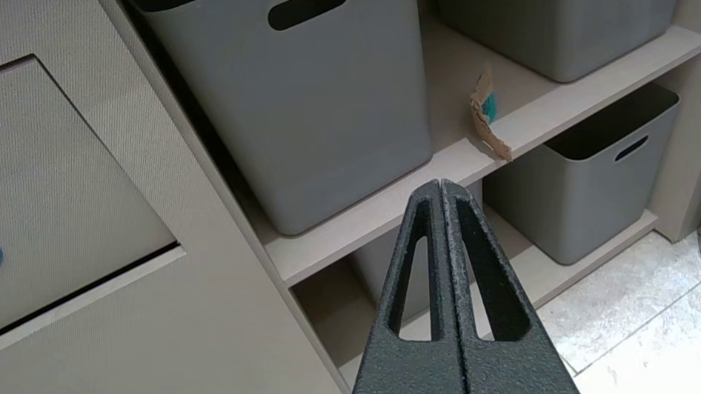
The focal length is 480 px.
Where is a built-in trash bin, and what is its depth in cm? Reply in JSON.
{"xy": [570, 192], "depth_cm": 82.1}
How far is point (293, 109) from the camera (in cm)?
49.1
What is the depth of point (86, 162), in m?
0.37
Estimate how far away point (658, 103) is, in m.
0.86
